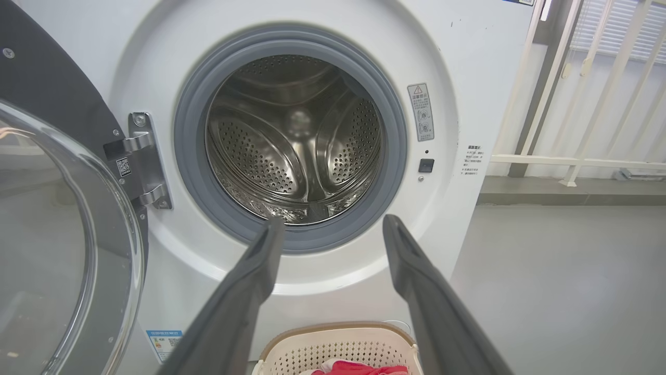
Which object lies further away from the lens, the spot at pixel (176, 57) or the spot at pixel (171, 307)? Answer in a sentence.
My answer is the spot at pixel (171, 307).

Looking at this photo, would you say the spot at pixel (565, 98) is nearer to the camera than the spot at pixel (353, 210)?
no

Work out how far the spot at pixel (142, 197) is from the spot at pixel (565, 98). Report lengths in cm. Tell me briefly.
Around 193.7 cm.

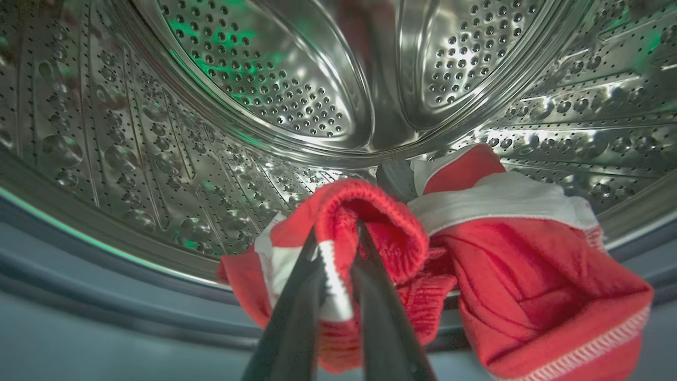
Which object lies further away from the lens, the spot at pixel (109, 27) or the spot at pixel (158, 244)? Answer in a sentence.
My answer is the spot at pixel (109, 27).

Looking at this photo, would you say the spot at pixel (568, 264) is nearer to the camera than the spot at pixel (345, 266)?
no

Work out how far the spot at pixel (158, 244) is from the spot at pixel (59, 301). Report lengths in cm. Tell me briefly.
Around 5.4 cm.

